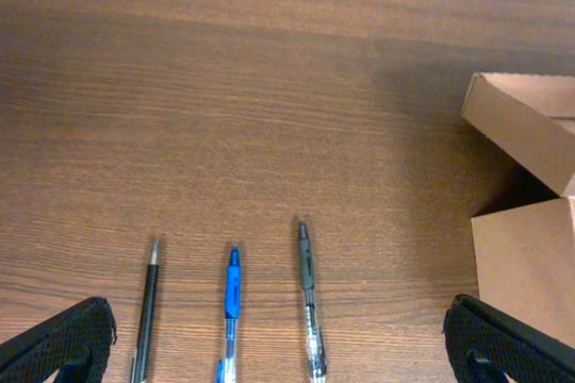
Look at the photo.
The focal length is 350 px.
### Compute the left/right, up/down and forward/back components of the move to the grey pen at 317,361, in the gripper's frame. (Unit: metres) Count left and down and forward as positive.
-0.027, 0.169, 0.116

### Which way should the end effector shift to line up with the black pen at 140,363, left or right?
left

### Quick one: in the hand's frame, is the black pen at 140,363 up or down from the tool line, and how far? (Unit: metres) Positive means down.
0.162

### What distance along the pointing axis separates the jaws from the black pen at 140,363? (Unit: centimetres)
10.8

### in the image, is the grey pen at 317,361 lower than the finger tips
yes

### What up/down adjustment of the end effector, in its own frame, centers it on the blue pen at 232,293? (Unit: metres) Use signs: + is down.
0.121

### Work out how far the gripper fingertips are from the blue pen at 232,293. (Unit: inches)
7.5

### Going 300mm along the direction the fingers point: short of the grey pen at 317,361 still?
no

